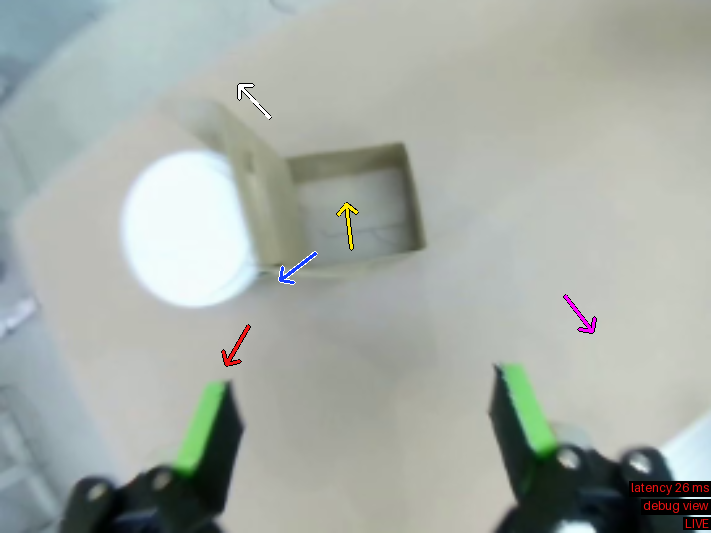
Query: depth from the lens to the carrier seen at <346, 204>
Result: 41.7 cm
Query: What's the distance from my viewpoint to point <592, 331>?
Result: 39.6 cm
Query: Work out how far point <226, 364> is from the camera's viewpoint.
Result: 42.8 cm
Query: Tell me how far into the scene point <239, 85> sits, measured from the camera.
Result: 42.7 cm
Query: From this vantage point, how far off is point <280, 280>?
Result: 42.3 cm
